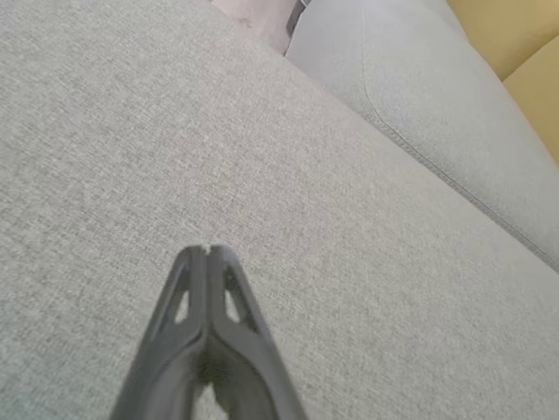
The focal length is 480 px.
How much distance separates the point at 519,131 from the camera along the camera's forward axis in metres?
0.943

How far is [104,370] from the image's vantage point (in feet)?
0.410

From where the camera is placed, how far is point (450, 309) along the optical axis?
0.853ft

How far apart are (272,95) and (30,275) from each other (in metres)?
0.207

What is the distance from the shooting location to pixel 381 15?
94.5cm

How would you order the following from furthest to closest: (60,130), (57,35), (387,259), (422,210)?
(422,210) > (387,259) > (57,35) > (60,130)

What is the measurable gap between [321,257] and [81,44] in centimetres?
14.5

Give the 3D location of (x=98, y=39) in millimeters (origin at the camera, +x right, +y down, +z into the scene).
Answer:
(-86, -82, 219)

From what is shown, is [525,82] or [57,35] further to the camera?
[525,82]

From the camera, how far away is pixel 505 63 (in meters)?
1.669

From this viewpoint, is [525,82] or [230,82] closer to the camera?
[230,82]

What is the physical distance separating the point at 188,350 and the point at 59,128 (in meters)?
0.125

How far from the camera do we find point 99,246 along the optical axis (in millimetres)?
147

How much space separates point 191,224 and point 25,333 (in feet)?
0.245

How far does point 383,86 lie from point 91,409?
599 millimetres

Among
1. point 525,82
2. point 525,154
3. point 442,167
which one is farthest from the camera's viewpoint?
point 525,82

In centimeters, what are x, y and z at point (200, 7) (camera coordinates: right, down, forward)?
(-5.7, -14.7, 34.3)

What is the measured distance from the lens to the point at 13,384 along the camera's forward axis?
109mm

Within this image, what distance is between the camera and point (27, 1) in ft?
0.669

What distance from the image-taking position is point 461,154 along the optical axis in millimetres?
641

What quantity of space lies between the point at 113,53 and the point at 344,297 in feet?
0.505

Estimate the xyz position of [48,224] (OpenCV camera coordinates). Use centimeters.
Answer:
(-7.2, 0.4, 14.0)

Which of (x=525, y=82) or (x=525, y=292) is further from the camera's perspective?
(x=525, y=82)
